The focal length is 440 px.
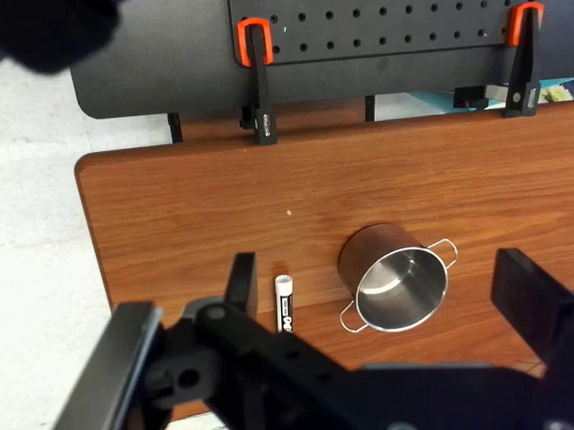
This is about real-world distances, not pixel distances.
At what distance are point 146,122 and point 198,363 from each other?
1112 mm

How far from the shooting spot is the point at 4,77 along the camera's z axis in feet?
3.372

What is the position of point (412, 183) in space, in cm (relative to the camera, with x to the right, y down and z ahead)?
(13.4, -3.4, 46.6)

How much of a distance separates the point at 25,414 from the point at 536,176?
1559 mm

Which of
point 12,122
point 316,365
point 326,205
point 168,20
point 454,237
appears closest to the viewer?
point 316,365

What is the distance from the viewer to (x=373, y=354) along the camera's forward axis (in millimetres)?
533

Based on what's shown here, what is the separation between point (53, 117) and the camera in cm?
108.2

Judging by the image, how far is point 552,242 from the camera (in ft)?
1.748

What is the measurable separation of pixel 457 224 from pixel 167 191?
32.0 cm

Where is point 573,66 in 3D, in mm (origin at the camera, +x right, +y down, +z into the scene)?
(315, -163, 473)

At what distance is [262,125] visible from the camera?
391 millimetres

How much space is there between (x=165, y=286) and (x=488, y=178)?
0.369 m

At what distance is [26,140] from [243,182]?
35.30 inches

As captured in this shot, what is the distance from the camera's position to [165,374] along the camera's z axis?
0.334 ft

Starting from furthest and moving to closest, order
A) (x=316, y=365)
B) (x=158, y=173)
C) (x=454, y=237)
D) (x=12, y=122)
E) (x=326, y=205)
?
(x=12, y=122) > (x=454, y=237) > (x=326, y=205) > (x=158, y=173) > (x=316, y=365)

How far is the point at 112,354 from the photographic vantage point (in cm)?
9.5

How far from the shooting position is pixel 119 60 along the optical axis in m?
0.383

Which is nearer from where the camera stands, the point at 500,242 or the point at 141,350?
the point at 141,350

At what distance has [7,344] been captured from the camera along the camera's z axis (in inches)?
50.57

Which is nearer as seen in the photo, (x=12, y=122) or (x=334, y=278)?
(x=334, y=278)

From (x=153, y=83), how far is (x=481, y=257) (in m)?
0.409

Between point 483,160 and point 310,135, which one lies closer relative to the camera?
point 310,135

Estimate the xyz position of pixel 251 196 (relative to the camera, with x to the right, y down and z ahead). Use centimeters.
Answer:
(-3.5, -1.8, 43.9)
